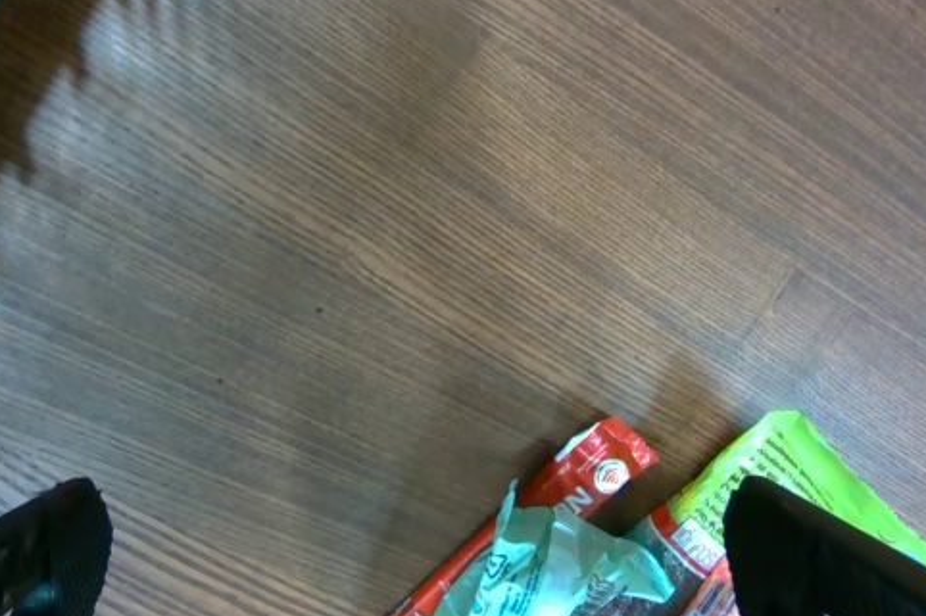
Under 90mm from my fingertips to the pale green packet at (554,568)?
nope

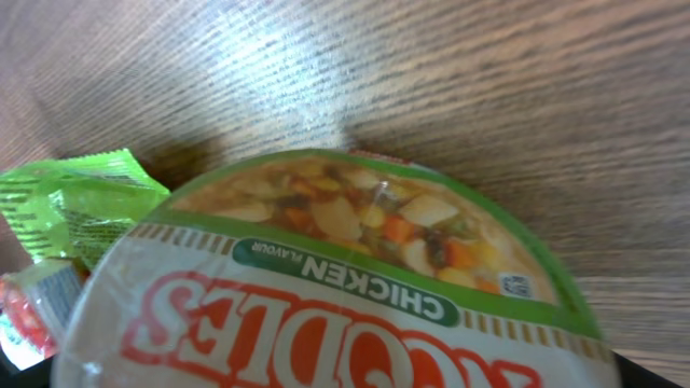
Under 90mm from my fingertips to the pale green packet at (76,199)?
nope

